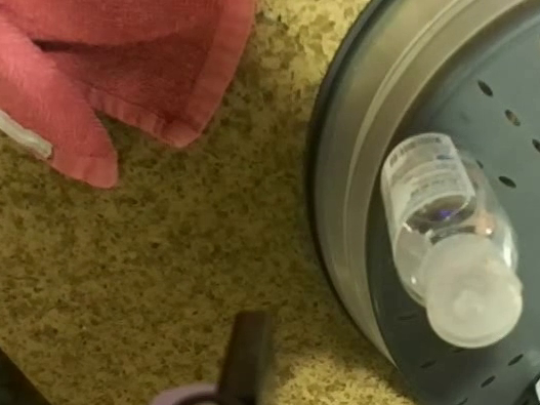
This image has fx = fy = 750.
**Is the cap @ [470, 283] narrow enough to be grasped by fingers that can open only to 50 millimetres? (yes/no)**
yes

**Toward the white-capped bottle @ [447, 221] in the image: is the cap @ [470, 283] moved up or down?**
up

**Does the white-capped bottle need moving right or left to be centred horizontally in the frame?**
left

